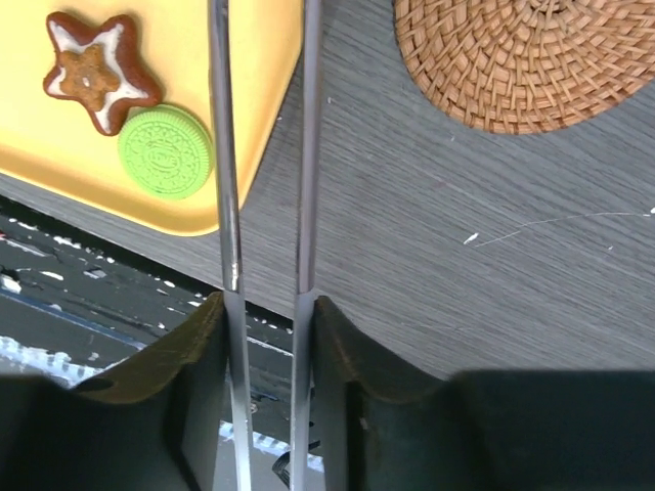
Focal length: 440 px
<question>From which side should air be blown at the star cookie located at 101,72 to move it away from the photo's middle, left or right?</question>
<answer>Right.</answer>
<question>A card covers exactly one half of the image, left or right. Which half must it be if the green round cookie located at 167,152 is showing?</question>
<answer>Right.</answer>
